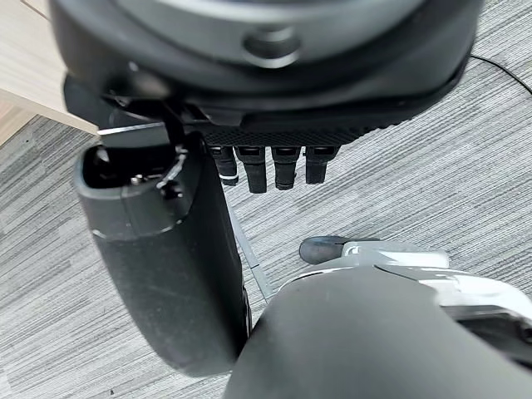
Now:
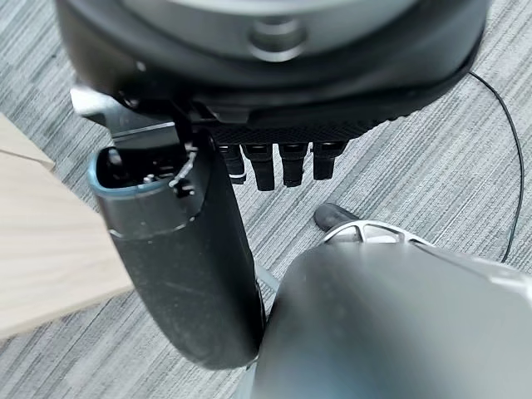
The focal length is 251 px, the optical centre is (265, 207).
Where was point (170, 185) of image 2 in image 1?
moved
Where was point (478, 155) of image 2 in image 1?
[469, 170]
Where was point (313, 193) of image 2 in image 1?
hidden
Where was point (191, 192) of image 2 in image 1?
moved
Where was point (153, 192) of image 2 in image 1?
moved
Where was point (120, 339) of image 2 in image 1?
hidden
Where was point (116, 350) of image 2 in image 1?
hidden
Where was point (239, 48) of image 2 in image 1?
moved
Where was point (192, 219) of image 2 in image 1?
on the gripper
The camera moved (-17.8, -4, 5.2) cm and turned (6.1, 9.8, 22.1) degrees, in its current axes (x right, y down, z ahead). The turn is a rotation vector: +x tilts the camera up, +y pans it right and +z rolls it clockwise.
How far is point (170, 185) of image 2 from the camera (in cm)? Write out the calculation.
In image 1: it moved, so can't triangulate
Depth by eye ≈ 5.4 cm
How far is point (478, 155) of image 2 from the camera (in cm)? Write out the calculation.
In image 1: (469, 170)
Lens distortion: small
With the camera's turn undone = (469, 170) rotated by (-6.1, -9.8, -22.1) degrees = (384, 142)
Shift in x = 384 - 478 = -94 px
Pixels from centre = 384 - 265 = 119 px
Depth = (focal length · move right - pixels from centre · move ahead) / shift = (251 · (-17.8) - 119 · 5.2) / (-94) = (-4467.8 - 618.8) / (-94) = -5086.6 / (-94) = 54.1 cm
